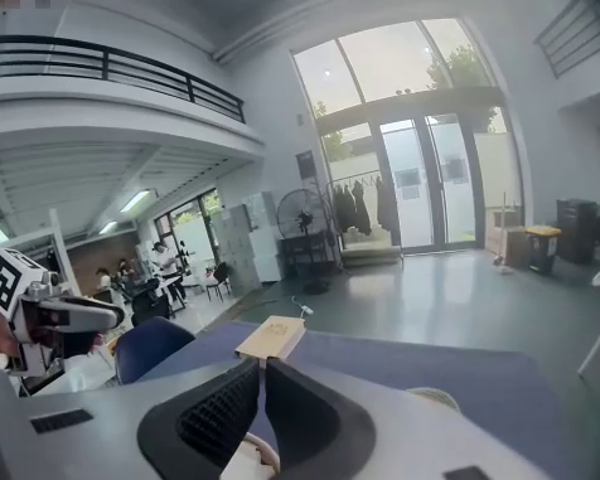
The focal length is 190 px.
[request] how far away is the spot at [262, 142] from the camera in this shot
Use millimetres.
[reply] Estimated at 3449 millimetres.
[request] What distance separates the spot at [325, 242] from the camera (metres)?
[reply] Looks like 3.234 metres.
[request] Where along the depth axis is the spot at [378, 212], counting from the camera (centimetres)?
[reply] About 335.9 centimetres from the camera.
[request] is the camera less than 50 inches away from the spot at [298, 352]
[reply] yes
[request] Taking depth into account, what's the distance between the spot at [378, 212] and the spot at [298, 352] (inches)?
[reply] Just about 127.2 inches.
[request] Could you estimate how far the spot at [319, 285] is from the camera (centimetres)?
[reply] It's 289.5 centimetres away.
